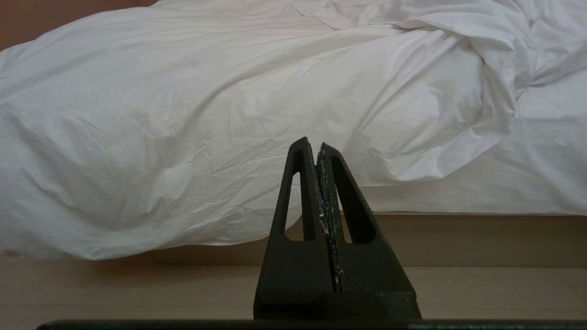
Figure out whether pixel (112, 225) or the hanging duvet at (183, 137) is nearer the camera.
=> The hanging duvet at (183, 137).
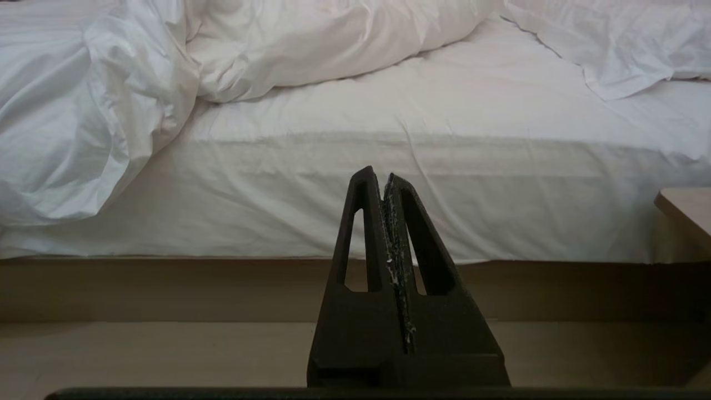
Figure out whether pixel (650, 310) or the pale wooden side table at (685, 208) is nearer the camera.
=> The pale wooden side table at (685, 208).
